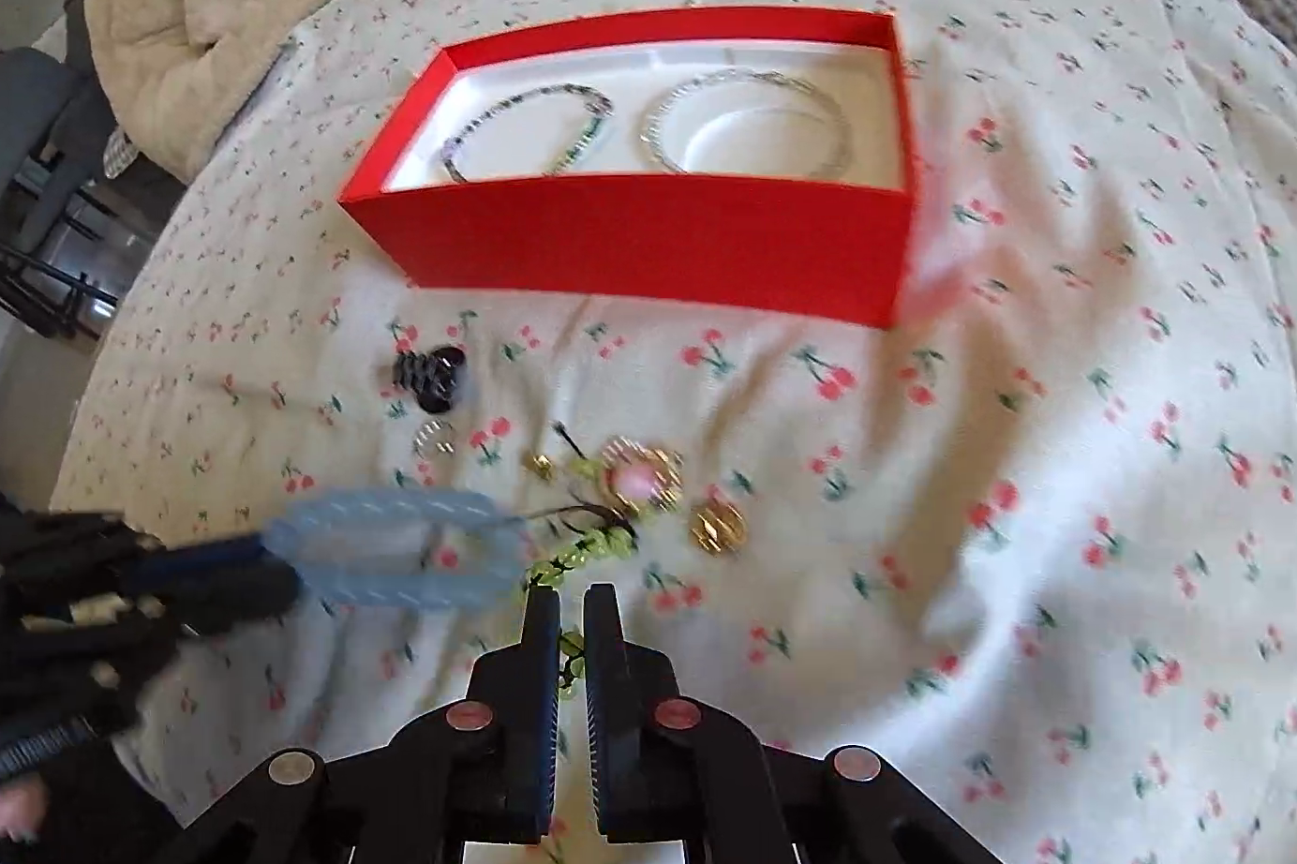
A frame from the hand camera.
<question>Is a small leftward camera yaw a good way to centre the black hair clip?
[A] yes
[B] no</question>
<answer>A</answer>
<question>Asked to hand over the left-hand one of the two as seen in the picture, which would you give, the gold earring or the black hair clip?
[A] the gold earring
[B] the black hair clip</question>
<answer>B</answer>
<question>Cropping in from just one edge, from which edge, bottom or top, would the black hair clip survive longer than the gold earring?
[A] bottom
[B] top</question>
<answer>A</answer>
